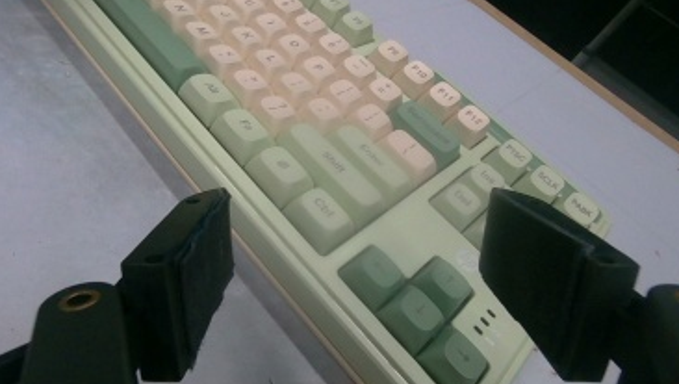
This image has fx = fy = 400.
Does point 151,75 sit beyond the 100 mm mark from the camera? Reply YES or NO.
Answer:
YES
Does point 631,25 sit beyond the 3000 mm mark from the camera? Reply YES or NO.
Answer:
NO
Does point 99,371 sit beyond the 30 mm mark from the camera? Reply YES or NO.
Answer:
YES
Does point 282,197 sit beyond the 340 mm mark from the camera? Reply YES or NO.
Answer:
NO
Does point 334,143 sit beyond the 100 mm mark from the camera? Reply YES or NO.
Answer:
YES
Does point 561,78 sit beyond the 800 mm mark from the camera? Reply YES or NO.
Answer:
NO
